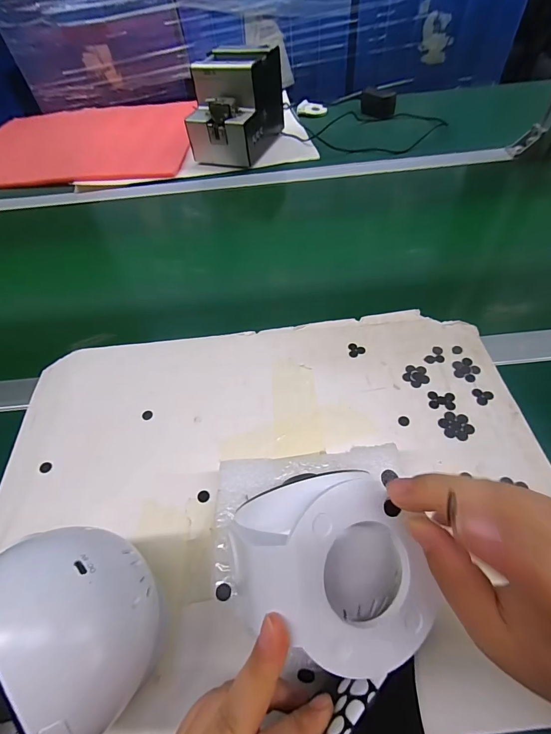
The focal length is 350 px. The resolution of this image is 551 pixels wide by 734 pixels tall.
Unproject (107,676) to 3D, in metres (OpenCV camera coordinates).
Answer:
(-0.084, 0.155, 0.177)

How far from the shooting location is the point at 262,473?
0.922ft

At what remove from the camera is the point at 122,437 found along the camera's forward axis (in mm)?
355

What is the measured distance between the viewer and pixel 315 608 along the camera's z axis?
16.1 cm

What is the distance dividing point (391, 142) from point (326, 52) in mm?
342

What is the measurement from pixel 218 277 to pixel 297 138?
1.917 feet

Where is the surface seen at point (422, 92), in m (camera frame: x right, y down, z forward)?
(0.398, -0.744, 0.957)

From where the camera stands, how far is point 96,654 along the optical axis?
175 millimetres

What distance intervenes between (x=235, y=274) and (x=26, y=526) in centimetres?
105.4

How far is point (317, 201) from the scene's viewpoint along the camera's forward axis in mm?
1157

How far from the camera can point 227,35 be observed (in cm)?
85.6

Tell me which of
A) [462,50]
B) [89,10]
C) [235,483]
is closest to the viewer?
[235,483]

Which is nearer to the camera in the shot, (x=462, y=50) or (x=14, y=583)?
(x=14, y=583)

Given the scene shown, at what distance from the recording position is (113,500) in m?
0.317

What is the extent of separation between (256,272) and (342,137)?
53.6 centimetres

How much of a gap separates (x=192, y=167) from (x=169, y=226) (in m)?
0.471

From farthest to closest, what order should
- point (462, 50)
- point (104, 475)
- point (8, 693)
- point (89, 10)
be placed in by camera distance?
point (462, 50) → point (89, 10) → point (104, 475) → point (8, 693)

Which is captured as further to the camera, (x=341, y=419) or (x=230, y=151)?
(x=230, y=151)

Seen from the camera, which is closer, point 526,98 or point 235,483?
point 235,483

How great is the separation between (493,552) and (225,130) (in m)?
0.746

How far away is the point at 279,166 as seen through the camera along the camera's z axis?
69.9 cm

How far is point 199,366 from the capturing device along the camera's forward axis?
1.317ft

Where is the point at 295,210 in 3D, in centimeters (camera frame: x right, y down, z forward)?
(6.7, -52.1, 117.2)
